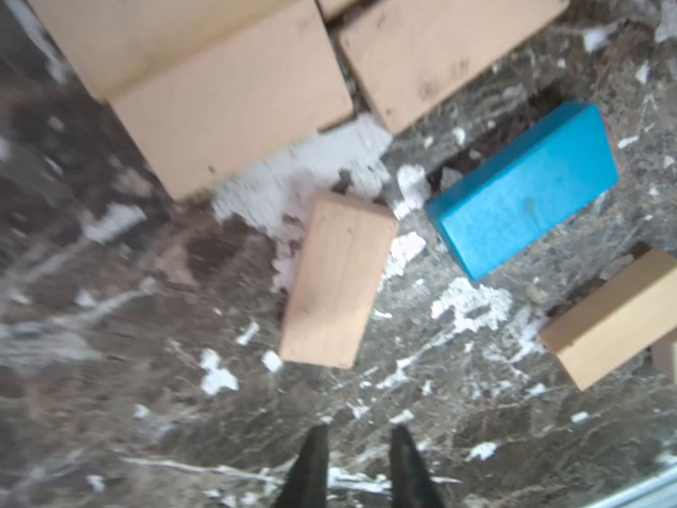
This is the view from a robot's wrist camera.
Operator: How far is pixel (540, 41) to pixel (513, 360) in centimetres?
Robot: 12.5
Operator: Quick one: depth of pixel (314, 194) in centimetres?
Robot: 12.1
Operator: How much further from the lens than pixel (407, 52) is pixel (669, 374) in centimetres?
Robot: 6.4
Operator: From the camera, how far is pixel (31, 463) in centimetres?
Robot: 15.7
